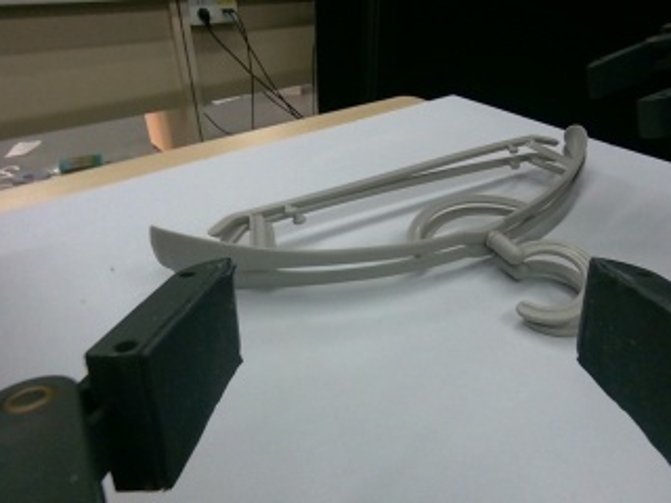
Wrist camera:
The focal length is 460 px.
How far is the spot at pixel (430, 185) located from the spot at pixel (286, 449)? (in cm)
29.5
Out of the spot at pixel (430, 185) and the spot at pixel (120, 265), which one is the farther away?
spot at pixel (430, 185)
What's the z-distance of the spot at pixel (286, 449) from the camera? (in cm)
21.5
